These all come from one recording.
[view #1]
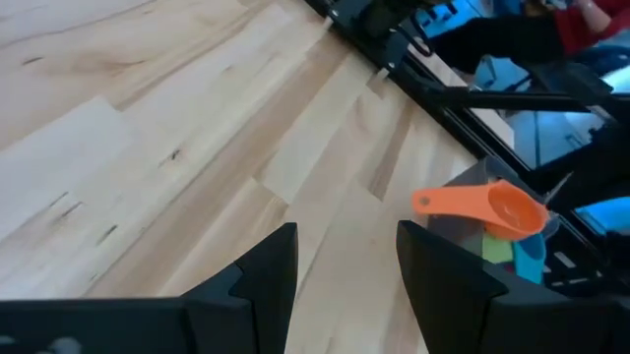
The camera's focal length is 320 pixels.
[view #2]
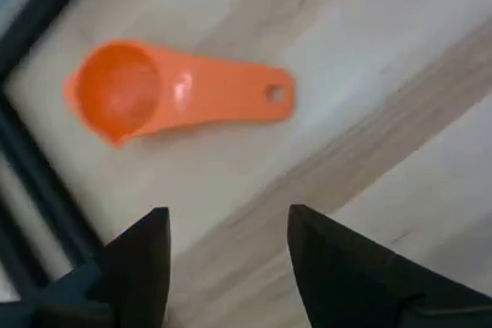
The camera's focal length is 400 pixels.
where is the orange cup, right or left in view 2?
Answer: Left.
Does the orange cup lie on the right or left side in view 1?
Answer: Right.
